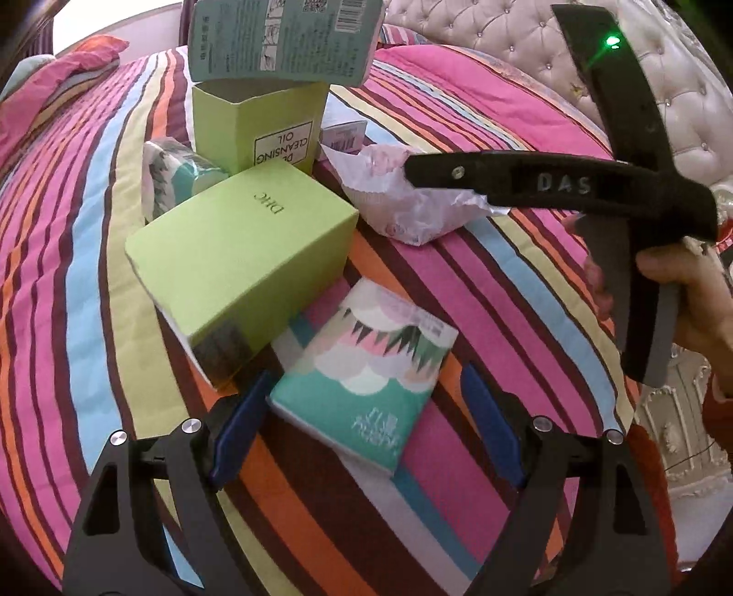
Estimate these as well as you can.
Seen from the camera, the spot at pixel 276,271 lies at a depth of 0.089 m.
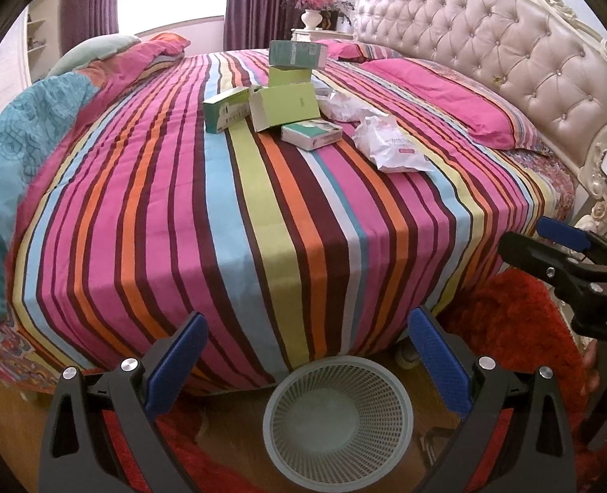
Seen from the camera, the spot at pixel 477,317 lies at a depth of 0.305 m.
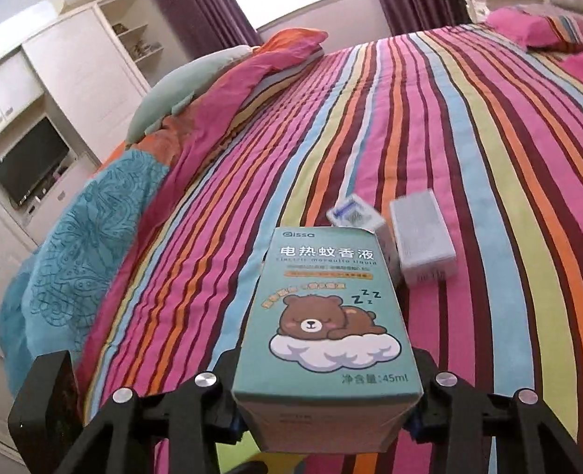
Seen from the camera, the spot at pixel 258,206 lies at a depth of 0.443 m.
